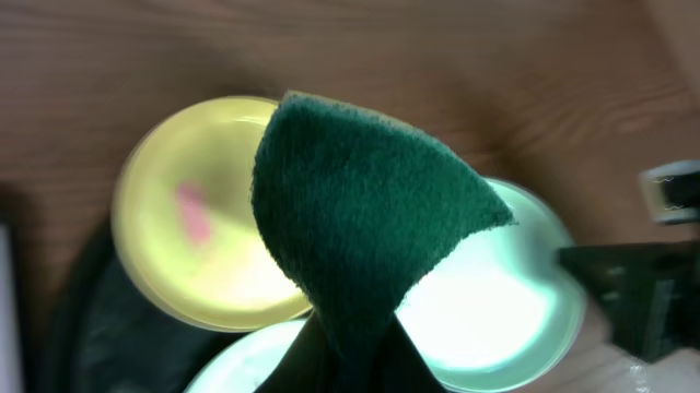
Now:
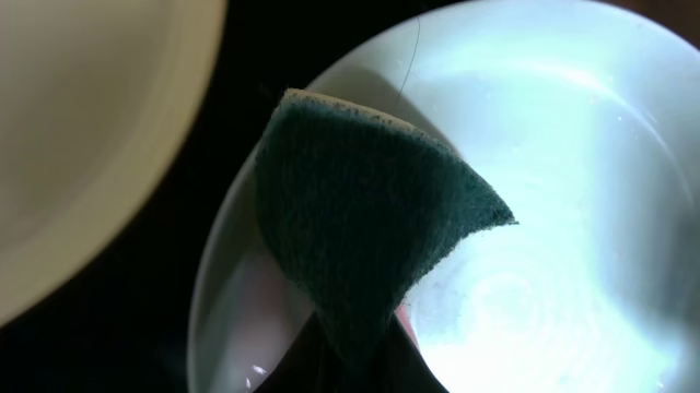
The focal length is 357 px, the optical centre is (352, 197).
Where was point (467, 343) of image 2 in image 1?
[451, 302]
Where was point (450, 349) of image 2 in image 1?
[445, 305]
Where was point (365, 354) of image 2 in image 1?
on the gripper
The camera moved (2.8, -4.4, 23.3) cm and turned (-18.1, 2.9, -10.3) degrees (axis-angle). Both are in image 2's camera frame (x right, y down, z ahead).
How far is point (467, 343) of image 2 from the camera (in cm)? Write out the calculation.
In image 1: (451, 302)
Lens distortion: small
Corrected for the turn = (451, 302) rotated by (18.1, -2.9, 10.3) degrees = (418, 200)
Parallax in y = 200 - 343 = -143 px
Pixels from centre = 200 - 197 = 3 px
Depth = (focal length * move down - pixels from centre * move ahead) / parallax = (357 * (-4.4) - 3 * 23.3) / (-143) = (-1570.8 - 69.9) / (-143) = -1640.7 / (-143) = 11.5 cm
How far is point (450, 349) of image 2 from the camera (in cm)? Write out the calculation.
In image 1: (445, 305)
Lens distortion: small
Corrected for the turn = (445, 305) rotated by (18.1, -2.9, 10.3) degrees = (412, 201)
Parallax in y = 201 - 349 = -148 px
Pixels from centre = 201 - 197 = 4 px
Depth = (focal length * move down - pixels from centre * move ahead) / parallax = (357 * (-4.4) - 4 * 23.3) / (-148) = (-1570.8 - 93.2) / (-148) = -1664 / (-148) = 11.2 cm
